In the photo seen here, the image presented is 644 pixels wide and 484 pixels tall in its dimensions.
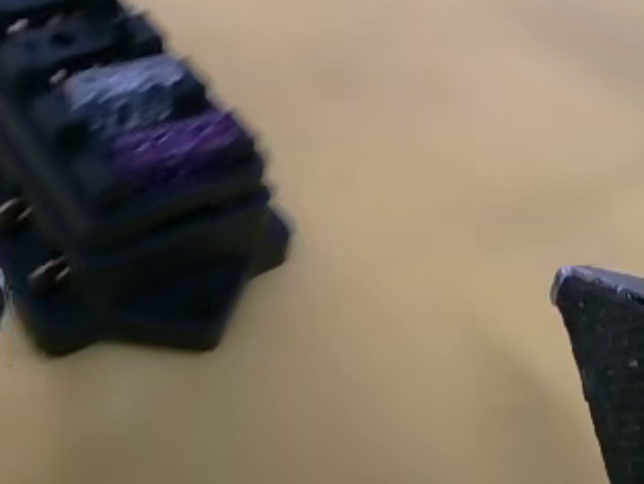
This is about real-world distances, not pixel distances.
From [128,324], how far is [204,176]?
0.03 m

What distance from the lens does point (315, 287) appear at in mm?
154

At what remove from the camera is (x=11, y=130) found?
0.441 ft

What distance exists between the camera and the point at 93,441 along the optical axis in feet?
0.40

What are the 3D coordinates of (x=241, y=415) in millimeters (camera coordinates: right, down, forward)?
(-13, 28, 132)

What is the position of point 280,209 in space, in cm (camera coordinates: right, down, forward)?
(-0.9, -0.7, 16.7)

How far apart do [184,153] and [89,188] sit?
0.02 meters

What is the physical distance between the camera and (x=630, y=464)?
0.09 m

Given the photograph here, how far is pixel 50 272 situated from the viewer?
5.12 inches

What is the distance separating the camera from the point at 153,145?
13.1 cm

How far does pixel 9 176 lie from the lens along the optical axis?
14.0 centimetres

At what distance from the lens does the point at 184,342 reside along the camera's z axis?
0.14m

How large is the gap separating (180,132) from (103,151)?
0.044 ft

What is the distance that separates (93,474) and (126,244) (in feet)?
0.12

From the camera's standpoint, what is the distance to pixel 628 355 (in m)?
0.09

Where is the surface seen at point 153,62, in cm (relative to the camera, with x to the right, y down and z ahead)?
(-3.1, -3.3, 14.5)
